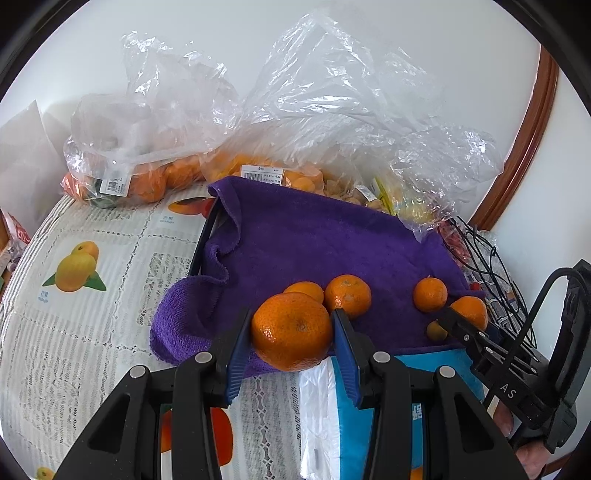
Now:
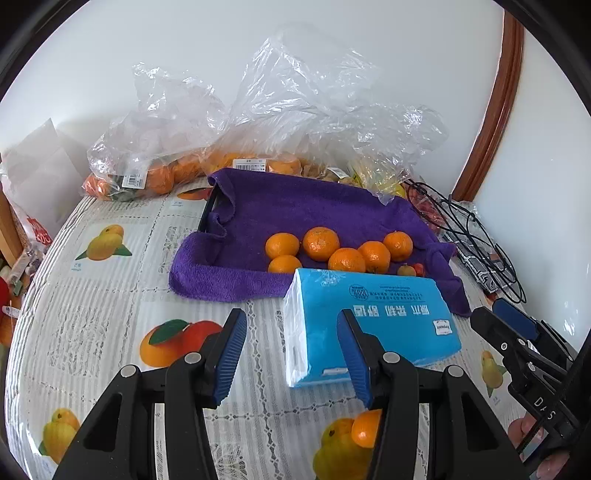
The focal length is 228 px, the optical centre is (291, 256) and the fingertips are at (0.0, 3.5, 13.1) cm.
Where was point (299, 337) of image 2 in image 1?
[325, 442]
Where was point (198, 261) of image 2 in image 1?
[187, 328]
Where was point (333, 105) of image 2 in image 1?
[400, 116]
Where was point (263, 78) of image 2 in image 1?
[296, 63]
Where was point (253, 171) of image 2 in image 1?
[266, 183]
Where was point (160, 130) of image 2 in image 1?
[149, 123]
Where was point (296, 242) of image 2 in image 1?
[319, 296]
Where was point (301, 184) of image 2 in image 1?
[323, 205]
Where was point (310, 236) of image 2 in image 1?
[336, 286]
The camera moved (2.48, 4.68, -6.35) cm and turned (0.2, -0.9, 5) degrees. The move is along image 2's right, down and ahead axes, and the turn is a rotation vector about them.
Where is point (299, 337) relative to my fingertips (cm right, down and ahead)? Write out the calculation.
Match in image 1: (325, 442)
Lens distortion: too large to triangulate
Depth by eye ≈ 15.0 cm
Right of the camera ≈ 0.5 cm
Down from the camera ≈ 5.6 cm
From the fingertips = (right, down, depth) − fingertips = (0.5, 5.6, 15.0) − (0.0, 3.5, 13.1) = (0.5, 2.1, 1.9) cm
If I closed now, would that point be between the fingertips? no
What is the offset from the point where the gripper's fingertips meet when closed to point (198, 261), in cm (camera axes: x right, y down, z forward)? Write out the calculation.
Match in image 1: (187, 328)
Lens distortion: too large to triangulate
Depth by eye ≈ 19.3 cm
Right of the camera ≈ -8.4 cm
Down from the camera ≈ 0.4 cm
From the fingertips = (right, down, depth) − fingertips = (-8.4, 0.4, 19.3) − (0.0, 3.5, 13.1) = (-8.4, -3.1, 6.2) cm
If I closed now, would that point be between the fingertips? no
